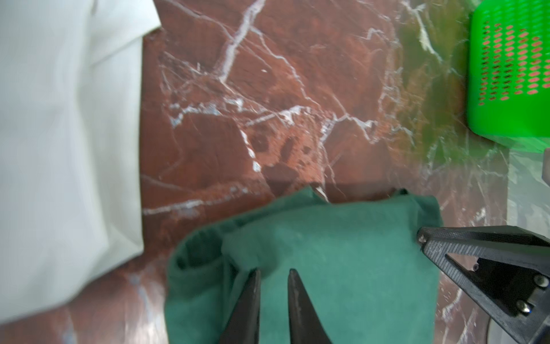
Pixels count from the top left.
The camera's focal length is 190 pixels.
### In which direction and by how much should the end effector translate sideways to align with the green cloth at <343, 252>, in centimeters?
right 5.0 cm

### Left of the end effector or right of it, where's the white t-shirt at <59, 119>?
left

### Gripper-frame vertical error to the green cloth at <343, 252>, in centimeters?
down 2.0 cm

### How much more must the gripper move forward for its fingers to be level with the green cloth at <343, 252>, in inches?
around 1.4 in

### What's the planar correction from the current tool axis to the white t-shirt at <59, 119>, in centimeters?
left 7.7 cm, up 7.2 cm

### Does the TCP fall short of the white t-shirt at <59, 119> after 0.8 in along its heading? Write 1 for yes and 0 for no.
0

